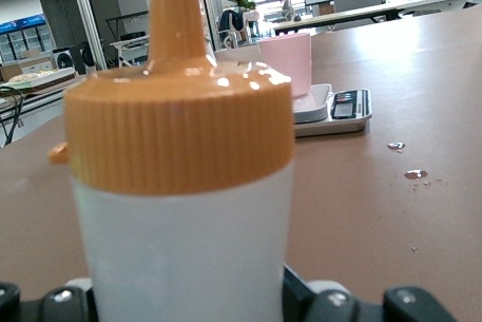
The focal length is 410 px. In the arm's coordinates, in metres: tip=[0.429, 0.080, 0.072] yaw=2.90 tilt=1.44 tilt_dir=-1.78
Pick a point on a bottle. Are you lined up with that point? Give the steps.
Bottle: at (177, 150)
Where the gripper would land, going straight down: below the image
Error right in the image ≈ 0.014 m
Error up in the image ≈ -0.075 m, ignoring height (the point only appears above the landing spot because of the viewpoint)
Image right, in the arm's axes = (cos(yaw), sin(yaw)) = (cos(2.90), sin(2.90)) = (-0.971, 0.239)
Image up, in the arm's axes = (-sin(yaw), cos(yaw)) = (-0.239, -0.971)
Move = error right * image right + error up * image up = 0.014 * (-0.971, 0.239) + (-0.075) * (-0.239, -0.971) = (0.004, 0.076) m
Goal = tip + move = (0.429, 0.080) + (0.004, 0.076) = (0.433, 0.156) m
Distance to move = sqrt(0.004^2 + 0.076^2) = 0.076 m
Lined up (within 0.02 m)? 0.076 >= 0.02, so no
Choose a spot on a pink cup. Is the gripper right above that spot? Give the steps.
Pink cup: at (287, 54)
Where the gripper would land, going straight down: below the image
Error right in the image ≈ 0.084 m
Error up in the image ≈ 0.401 m
Image right, in the arm's axes = (cos(yaw), sin(yaw)) = (cos(2.90), sin(2.90)) = (-0.971, 0.239)
Image up, in the arm's axes = (-sin(yaw), cos(yaw)) = (-0.239, -0.971)
Move = error right * image right + error up * image up = 0.084 * (-0.971, 0.239) + 0.401 * (-0.239, -0.971) = (-0.177, -0.369) m
Goal = tip + move = (0.429, 0.080) + (-0.177, -0.369) = (0.252, -0.289) m
Distance to move = sqrt((-0.177)^2 + (-0.369)^2) = 0.409 m
Lined up (within 0.02 m)? 0.409 >= 0.02, so no
